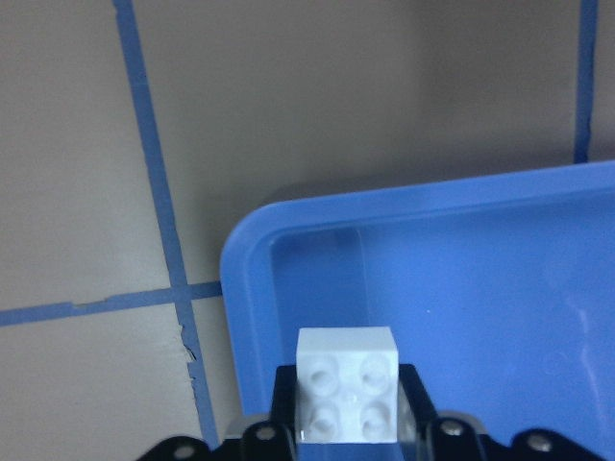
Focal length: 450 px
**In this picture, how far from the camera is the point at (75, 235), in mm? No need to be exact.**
255

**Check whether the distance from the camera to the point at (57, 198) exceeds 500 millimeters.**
No

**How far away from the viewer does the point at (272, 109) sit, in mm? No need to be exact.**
243

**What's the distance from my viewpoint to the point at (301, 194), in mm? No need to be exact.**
256

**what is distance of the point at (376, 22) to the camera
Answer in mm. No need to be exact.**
235

